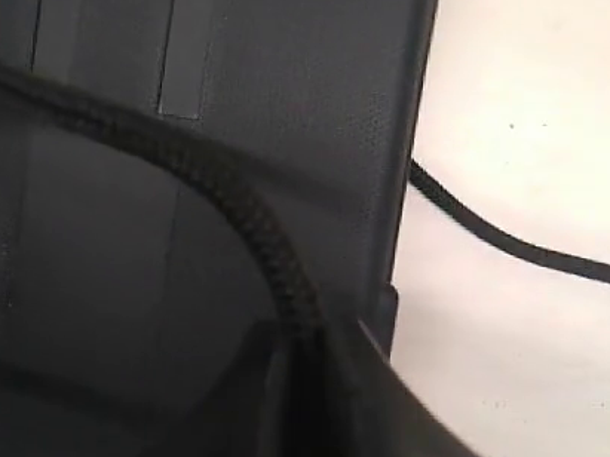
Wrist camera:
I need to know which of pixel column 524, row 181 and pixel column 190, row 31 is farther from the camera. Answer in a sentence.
Comparing pixel column 190, row 31 and pixel column 524, row 181, the more distant object is pixel column 524, row 181.
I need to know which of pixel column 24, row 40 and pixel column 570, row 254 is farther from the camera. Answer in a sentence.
Comparing pixel column 570, row 254 and pixel column 24, row 40, the more distant object is pixel column 570, row 254.
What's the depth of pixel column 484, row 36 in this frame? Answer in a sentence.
The distance between the lens and pixel column 484, row 36 is 27.1 cm.
